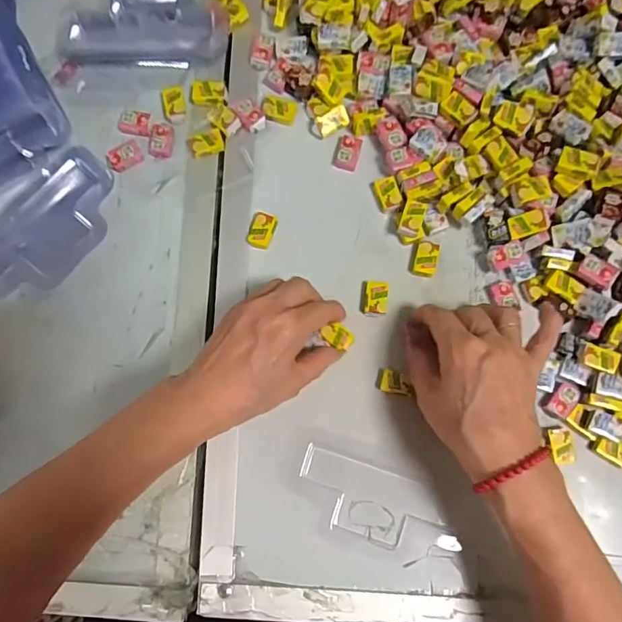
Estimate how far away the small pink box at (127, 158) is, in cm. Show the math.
Endpoints: (108, 165), (141, 148)
Real size ≈ 3.1 cm
Apparent size = √((141 − 108)² + (165 − 148)²) = 37 px
Focal length ≈ 480 px
Distance from the camera = focal length × real size / apparent size = 480 × 3.1 / 37 = 40.2 cm
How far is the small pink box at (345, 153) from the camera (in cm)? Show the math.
Endpoints: (352, 135), (342, 170)
Real size ≈ 3.0 cm
Apparent size = √((352 − 342)² + (170 − 135)²) = 36 px
Distance from the camera = focal length × real size / apparent size = 480 × 3.0 / 36 = 40.0 cm
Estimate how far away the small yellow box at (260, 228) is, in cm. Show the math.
Endpoints: (267, 213), (255, 248)
Real size ≈ 3.0 cm
Apparent size = √((267 − 255)² + (248 − 213)²) = 37 px
Distance from the camera = focal length × real size / apparent size = 480 × 3.0 / 37 = 38.9 cm
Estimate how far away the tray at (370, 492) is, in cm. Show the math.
Endpoints: (299, 476), (456, 537)
Real size ≈ 12.6 cm
Apparent size = √((456 − 299)² + (537 − 476)²) = 168 px
Distance from the camera = focal length × real size / apparent size = 480 × 12.6 / 168 = 36.0 cm
